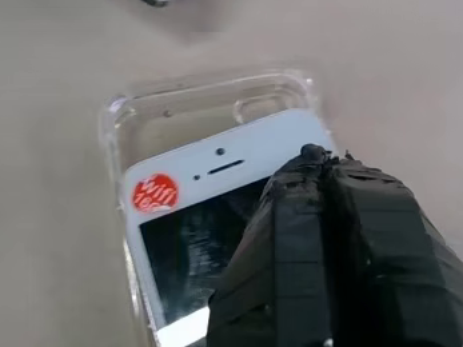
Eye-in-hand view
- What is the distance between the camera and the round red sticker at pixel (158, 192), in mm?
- The round red sticker at pixel (158, 192) sits about 131 millimetres away.
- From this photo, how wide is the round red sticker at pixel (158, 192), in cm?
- That'd be about 1.1 centimetres.
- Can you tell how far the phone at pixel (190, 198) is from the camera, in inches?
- Maybe 5.2 inches.
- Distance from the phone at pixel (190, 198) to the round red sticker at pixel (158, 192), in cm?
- Estimated: 0.8 centimetres.
